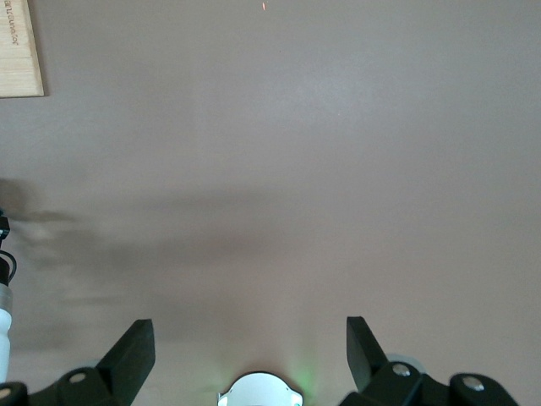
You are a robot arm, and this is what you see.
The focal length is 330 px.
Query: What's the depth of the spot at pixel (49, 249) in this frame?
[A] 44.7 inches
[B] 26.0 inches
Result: B
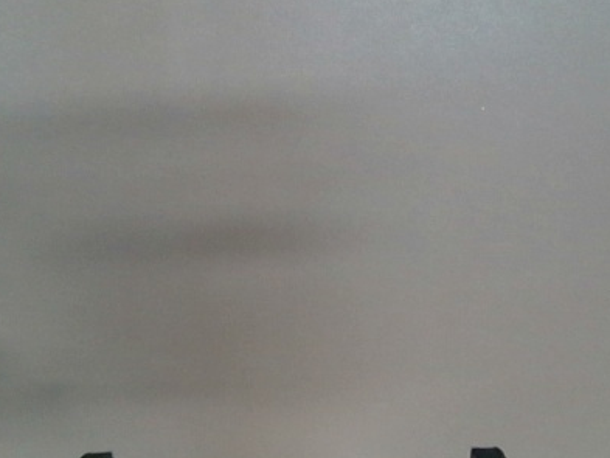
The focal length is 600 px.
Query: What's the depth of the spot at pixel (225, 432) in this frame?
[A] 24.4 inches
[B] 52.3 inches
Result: A
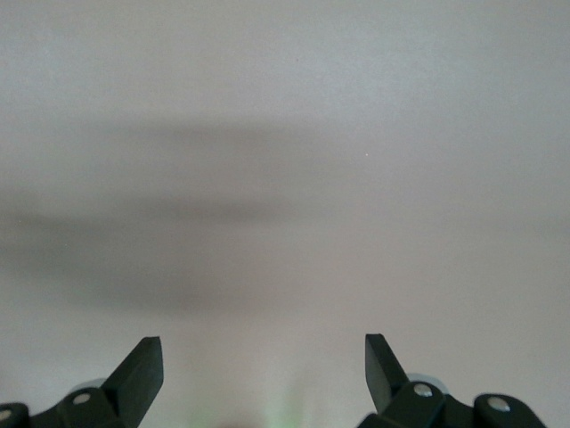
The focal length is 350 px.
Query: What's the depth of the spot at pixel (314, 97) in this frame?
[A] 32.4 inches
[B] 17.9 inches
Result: B
